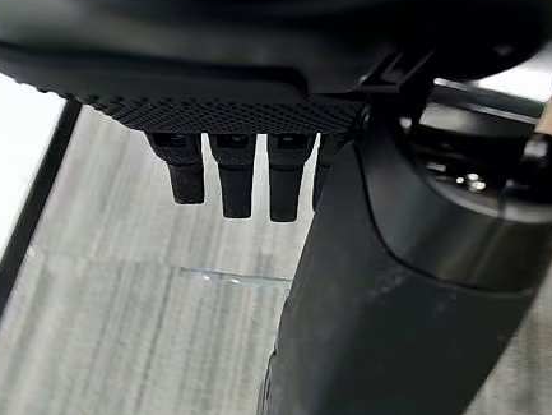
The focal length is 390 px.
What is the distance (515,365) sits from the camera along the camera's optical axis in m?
0.483

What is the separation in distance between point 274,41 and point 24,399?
75.3 cm

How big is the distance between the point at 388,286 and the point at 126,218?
2.255 ft

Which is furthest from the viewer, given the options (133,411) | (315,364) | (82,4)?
(133,411)

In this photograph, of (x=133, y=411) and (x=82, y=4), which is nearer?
(x=82, y=4)

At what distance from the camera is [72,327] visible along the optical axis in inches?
24.92

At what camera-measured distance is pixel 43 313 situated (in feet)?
2.142

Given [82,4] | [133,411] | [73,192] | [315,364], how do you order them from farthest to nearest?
[73,192] → [133,411] → [315,364] → [82,4]

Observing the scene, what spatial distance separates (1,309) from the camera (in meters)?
0.671

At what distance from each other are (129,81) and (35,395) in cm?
72.2

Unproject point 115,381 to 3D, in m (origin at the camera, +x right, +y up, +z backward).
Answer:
(-0.244, -0.263, -0.588)

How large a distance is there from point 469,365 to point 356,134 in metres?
0.040

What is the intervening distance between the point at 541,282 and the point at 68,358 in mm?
709

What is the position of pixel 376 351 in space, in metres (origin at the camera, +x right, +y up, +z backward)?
(0.016, -0.023, -0.062)

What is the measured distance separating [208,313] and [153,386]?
0.423 ft

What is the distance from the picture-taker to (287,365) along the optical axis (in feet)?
0.261

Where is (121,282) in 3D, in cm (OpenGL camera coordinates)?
(-25.8, -12.5, -64.3)

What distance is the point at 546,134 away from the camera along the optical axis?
2.23 inches

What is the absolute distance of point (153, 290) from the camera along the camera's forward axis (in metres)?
0.626

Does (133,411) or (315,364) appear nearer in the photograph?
(315,364)

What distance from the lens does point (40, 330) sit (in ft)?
2.109

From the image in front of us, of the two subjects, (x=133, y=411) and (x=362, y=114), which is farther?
(x=133, y=411)

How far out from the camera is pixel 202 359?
0.572m
